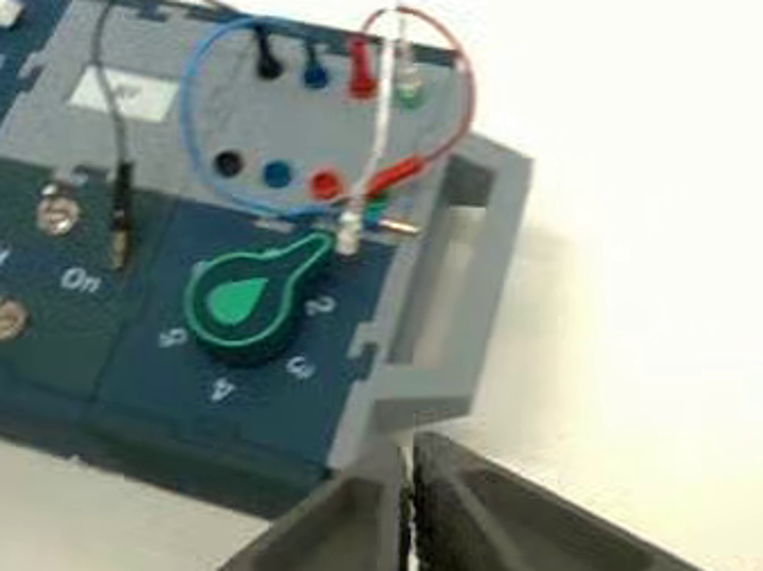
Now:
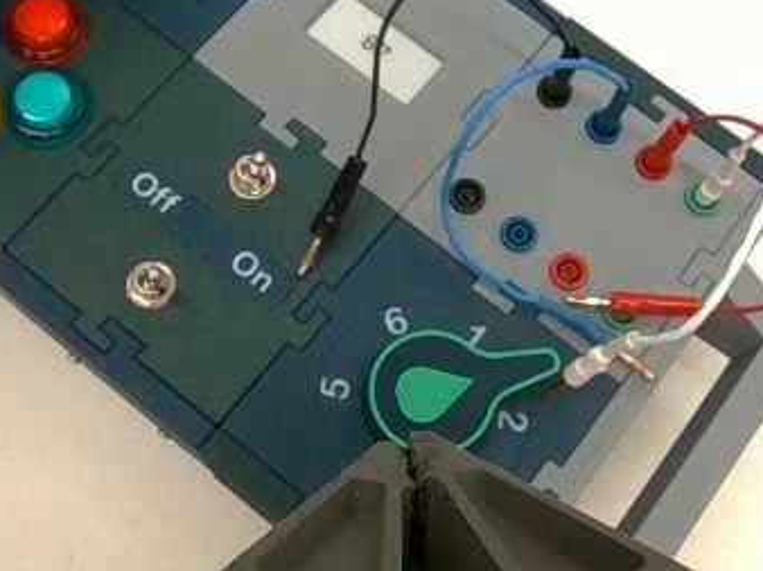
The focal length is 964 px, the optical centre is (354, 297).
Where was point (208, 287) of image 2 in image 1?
[51, 305]
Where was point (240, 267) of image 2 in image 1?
[70, 281]
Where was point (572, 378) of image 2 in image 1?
[342, 247]
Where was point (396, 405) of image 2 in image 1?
[212, 316]
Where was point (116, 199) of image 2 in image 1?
out of view
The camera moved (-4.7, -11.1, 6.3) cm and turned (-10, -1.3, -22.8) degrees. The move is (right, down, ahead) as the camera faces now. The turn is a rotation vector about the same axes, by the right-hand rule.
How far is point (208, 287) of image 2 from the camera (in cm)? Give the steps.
In image 1: (51, 305)
Lens distortion: small
With the camera's turn undone = (51, 305) rotated by (10, 1.3, 22.8) degrees = (122, 23)
Shift in y = 23 - 287 = -264 px
Pixels from centre = 23 - 297 = -274 px
Depth = (focal length * move down - pixels from centre * move ahead) / shift = (964 * (-11.1) - (-274) * 6.3) / (-264) = (-10700.4 - (-1726.2)) / (-264) = -8974.2 / (-264) = 34.0 cm
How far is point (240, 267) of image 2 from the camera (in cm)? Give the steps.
In image 1: (70, 281)
Lens distortion: small
With the camera's turn undone = (70, 281) rotated by (10, 1.3, 22.8) degrees = (148, 7)
Shift in y = 7 - 267 = -260 px
Pixels from centre = 7 - 297 = -290 px
Depth = (focal length * move down - pixels from centre * move ahead) / shift = (964 * (-11.1) - (-290) * 6.3) / (-260) = (-10700.4 - (-1827)) / (-260) = -8873.4 / (-260) = 34.1 cm
